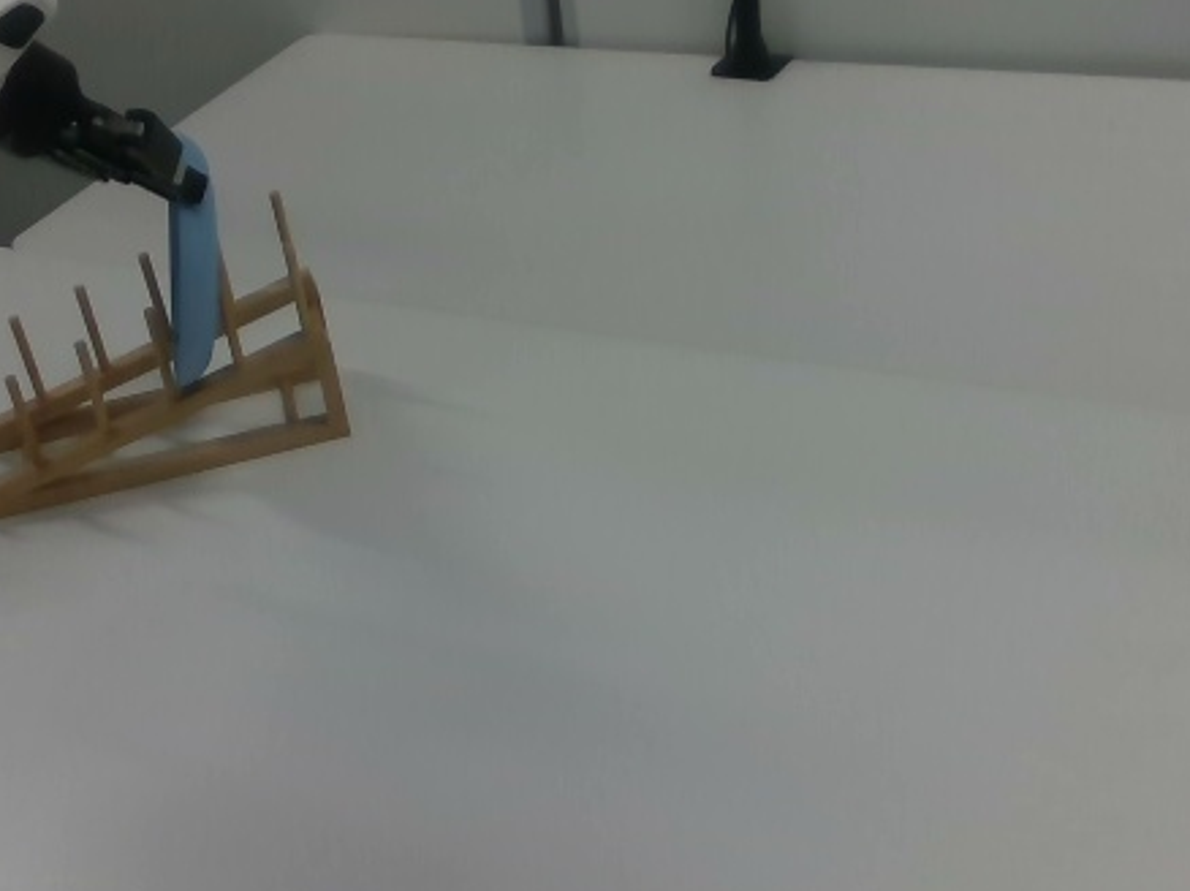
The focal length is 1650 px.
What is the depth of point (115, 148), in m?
1.121
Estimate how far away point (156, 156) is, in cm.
111.4
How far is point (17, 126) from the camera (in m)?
1.068
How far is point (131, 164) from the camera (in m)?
1.136
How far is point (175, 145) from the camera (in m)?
1.134
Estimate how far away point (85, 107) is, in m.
1.091
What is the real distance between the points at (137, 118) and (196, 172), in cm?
9.0
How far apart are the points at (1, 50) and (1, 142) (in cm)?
7.6
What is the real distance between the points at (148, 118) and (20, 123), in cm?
8.2
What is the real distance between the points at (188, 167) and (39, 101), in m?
0.131
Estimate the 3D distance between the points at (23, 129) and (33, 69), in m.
0.039
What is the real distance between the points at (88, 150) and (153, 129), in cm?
5.0
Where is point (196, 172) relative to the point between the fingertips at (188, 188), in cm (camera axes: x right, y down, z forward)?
1.1, -0.8, -2.8
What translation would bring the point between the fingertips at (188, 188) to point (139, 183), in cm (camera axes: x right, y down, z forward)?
-3.2, -0.2, -1.5
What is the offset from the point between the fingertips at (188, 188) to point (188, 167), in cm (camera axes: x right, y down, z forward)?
0.7, -1.1, -3.3
